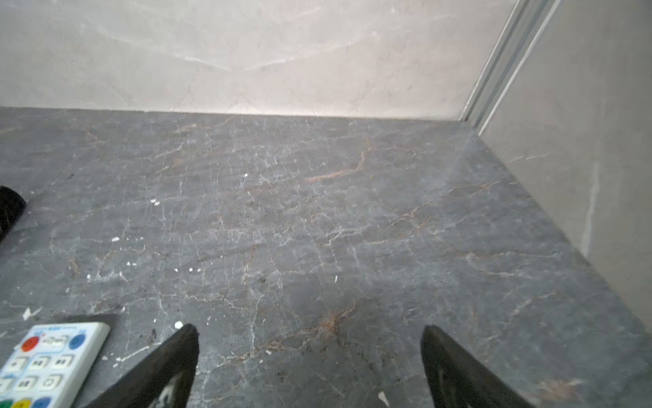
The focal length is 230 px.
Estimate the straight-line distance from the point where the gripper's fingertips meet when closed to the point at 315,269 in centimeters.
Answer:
12.6

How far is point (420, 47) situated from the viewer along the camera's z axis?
0.376 meters

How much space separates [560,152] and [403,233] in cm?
26.3

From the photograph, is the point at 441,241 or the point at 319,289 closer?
the point at 319,289

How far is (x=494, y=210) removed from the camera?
0.276m

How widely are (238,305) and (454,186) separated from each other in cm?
29.4

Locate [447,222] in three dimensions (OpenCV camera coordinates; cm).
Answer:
(15.6, 2.0, 26.2)

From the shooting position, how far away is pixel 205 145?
35.1 centimetres

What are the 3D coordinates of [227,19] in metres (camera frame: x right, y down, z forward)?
(-0.130, -0.267, 0.352)

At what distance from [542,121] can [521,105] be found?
0.046 m

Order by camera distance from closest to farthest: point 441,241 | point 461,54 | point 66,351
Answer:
point 66,351, point 441,241, point 461,54

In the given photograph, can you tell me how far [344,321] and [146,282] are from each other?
7.06 inches

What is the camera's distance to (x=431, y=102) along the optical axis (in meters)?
0.436

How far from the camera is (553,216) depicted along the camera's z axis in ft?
0.964

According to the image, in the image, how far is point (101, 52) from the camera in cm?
37.9

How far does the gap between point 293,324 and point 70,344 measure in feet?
0.522

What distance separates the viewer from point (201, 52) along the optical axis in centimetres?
38.0

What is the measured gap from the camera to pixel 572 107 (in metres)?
0.299

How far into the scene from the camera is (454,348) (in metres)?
0.075

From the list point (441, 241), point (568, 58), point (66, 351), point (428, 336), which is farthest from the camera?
point (568, 58)

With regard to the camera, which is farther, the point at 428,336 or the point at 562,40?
the point at 562,40

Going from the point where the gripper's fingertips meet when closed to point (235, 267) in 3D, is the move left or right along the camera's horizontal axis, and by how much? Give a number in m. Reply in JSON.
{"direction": "left", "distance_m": 0.072}

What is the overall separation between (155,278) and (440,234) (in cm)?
29.0

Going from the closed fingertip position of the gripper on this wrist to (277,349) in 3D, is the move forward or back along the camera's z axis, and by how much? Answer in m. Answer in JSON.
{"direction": "forward", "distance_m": 0.081}

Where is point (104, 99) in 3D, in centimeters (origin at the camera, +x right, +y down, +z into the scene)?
(-38.4, -18.4, 42.3)

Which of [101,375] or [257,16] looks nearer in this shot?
[101,375]

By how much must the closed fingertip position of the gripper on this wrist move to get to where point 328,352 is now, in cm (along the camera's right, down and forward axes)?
(1.4, 5.5, 8.1)
